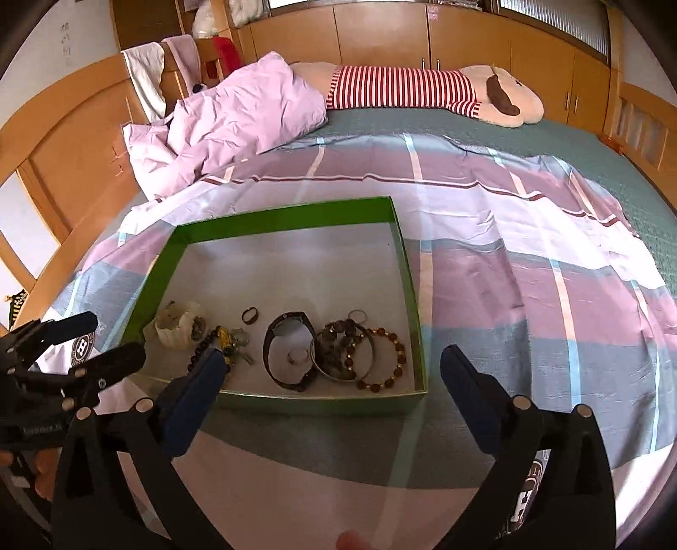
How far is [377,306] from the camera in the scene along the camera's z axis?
0.874 ft

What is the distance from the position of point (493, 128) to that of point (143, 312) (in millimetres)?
944

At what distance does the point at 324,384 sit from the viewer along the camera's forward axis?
21.9cm

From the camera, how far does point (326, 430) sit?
194 mm

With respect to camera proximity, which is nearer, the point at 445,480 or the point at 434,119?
the point at 445,480

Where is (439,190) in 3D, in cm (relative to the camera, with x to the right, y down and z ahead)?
(17.4, -14.2, 39.3)

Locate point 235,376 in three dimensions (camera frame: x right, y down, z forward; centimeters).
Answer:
(-9.9, 10.1, 23.4)

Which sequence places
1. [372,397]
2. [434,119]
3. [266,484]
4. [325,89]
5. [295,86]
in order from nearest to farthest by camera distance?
[372,397] → [266,484] → [295,86] → [434,119] → [325,89]

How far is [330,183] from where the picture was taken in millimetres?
446

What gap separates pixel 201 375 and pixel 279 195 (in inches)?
16.12

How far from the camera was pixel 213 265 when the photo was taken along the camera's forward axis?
0.341m

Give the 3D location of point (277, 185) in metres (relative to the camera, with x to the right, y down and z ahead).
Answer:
(-0.108, -0.170, 0.467)

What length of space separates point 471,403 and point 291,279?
0.258 m

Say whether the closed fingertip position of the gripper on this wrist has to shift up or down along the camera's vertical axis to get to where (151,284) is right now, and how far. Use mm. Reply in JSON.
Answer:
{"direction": "up", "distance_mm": 27}

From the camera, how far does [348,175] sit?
18.05 inches

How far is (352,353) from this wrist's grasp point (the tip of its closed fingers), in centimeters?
11.3

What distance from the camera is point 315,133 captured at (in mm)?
648

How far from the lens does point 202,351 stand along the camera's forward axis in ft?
0.832

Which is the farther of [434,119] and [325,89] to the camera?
[325,89]

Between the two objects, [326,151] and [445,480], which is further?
[326,151]

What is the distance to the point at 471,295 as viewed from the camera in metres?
0.256

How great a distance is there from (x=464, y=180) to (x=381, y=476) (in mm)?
457

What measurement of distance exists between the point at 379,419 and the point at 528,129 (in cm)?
100.8

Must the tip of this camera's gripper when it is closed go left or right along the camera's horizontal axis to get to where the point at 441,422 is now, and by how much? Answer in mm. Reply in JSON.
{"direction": "right", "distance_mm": 89}

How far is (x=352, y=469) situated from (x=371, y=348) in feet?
0.373

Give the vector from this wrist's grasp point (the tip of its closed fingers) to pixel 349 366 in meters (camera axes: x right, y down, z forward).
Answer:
(0.013, 0.045, 0.096)

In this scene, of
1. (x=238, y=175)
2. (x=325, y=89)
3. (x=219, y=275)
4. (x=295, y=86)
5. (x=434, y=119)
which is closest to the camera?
(x=219, y=275)
